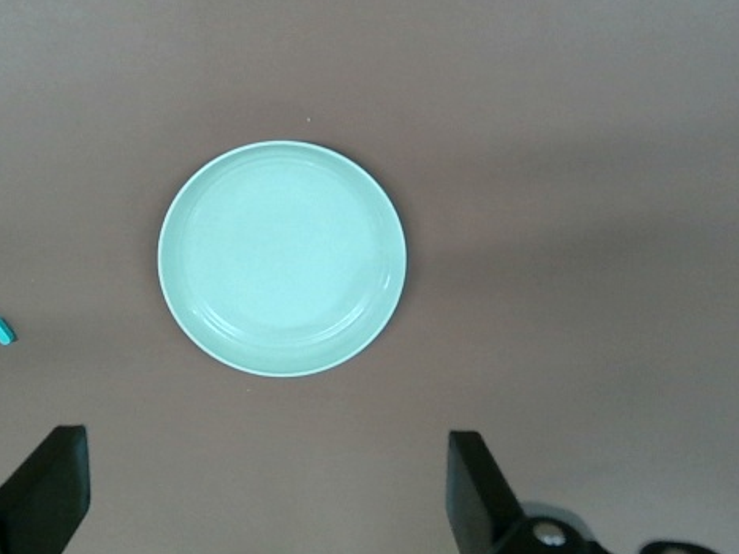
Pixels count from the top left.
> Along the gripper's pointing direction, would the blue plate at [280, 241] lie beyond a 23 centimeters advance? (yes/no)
yes
